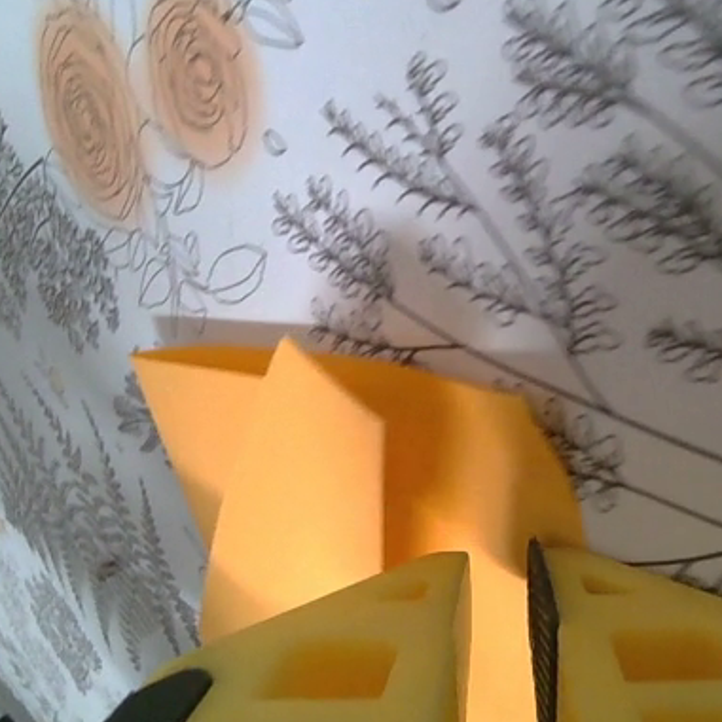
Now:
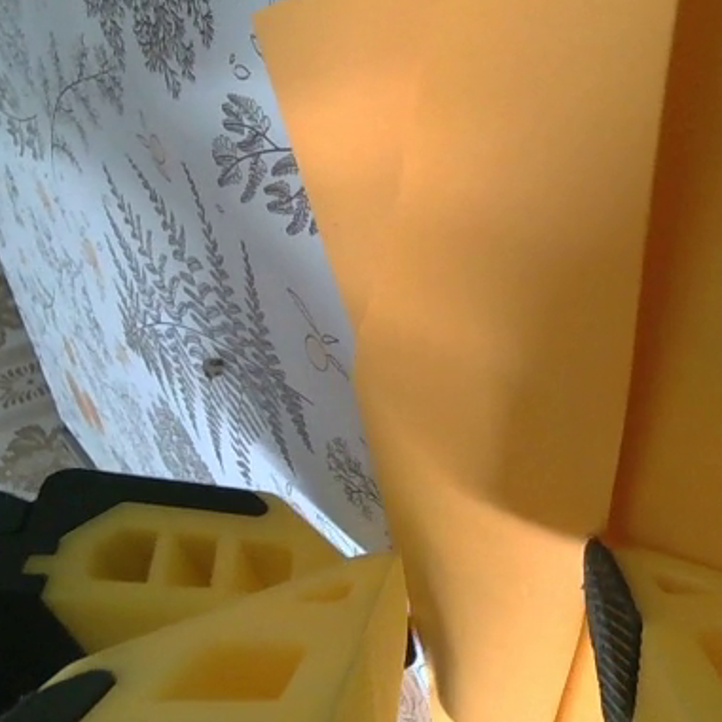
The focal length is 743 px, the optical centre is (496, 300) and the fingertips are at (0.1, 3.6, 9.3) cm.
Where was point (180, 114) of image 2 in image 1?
[82, 366]
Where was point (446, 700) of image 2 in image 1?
out of view
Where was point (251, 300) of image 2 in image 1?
[146, 524]
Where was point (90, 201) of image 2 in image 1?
out of view
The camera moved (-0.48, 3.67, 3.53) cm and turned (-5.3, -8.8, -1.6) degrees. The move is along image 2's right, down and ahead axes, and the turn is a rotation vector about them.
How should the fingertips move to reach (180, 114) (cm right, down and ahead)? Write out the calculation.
Match in image 1: (82, 366)
Lens distortion: small
With the camera's turn undone = (82, 366) rotated by (5.3, 8.8, 1.6) degrees = (221, 286)
Disparity in y = 286 - 114 = 172 px
Pixels from centre = 286 - 300 = -14 px
Depth = (focal length · move down - pixels from centre · move ahead) / disparity = (743 · 3.67 - (-14) · 3.53) / 172 = (2726.81 - (-49.42)) / 172 = 2776.23 / 172 = 16.1 cm
Right of the camera = (x - centre x) · depth / focal length = (180 - 496) · 16.1 / 743 = -6.8 cm
Down from the camera = (y - centre y) · depth / focal length = (114 - 300) · 16.1 / 743 = -4.0 cm
Offset = (right, down, depth) - fingertips = (-6.8, -4.0, 16.1) - (0.1, 3.6, 9.3) = (-6.9, -7.6, 6.8) cm
Is that point where the fingertips would close? no
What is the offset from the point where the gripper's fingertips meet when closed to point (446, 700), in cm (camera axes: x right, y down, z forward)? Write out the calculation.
Match in image 1: out of view, so can't triangulate
Depth by eye ≈ 13.1 cm
Right of the camera = (x - centre x) · depth / focal length = (446 - 496) · 13.1 / 743 = -0.9 cm
Down from the camera = (y - centre y) · depth / focal length = (700 - 300) · 13.1 / 743 = 7.1 cm
Offset = (right, down, depth) - fingertips = (-0.9, 7.1, 13.1) - (0.1, 3.6, 9.3) = (-1.0, 3.5, 3.8) cm
Is that point where the fingertips would close? no
